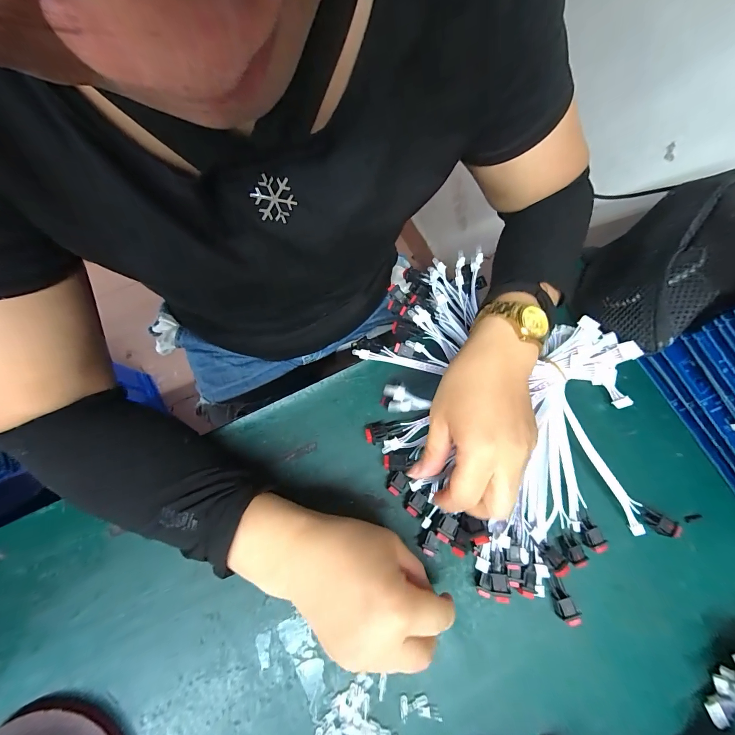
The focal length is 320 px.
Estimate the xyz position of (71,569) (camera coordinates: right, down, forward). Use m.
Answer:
(-0.241, 0.164, 0.257)

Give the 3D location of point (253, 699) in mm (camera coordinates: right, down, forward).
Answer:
(-84, 246, 234)

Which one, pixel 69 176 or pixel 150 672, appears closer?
pixel 69 176

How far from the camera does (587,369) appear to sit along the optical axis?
0.888ft

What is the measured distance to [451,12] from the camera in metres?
0.175

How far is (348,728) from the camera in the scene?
0.229m

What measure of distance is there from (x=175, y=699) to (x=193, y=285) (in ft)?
0.997

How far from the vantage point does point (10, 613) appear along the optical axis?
244mm

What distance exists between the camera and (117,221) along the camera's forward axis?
0.175 m

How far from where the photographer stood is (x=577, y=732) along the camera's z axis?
0.233 m

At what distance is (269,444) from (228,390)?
16.8 cm

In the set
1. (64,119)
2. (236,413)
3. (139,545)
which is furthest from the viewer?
(236,413)

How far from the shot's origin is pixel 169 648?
24.3cm

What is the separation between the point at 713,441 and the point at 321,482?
1.169ft

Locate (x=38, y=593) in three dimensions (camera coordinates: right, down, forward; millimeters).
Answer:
(-262, 179, 251)

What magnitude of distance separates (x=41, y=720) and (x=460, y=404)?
1.206 feet

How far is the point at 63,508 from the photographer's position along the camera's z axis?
271mm

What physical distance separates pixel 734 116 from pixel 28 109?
67.3 centimetres

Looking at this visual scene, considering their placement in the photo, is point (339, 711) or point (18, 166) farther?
point (339, 711)

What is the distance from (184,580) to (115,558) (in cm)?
6.2

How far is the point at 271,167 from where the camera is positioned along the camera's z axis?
192 mm

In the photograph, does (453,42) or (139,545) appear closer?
(453,42)

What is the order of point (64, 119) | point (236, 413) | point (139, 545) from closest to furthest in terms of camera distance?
point (64, 119) → point (139, 545) → point (236, 413)
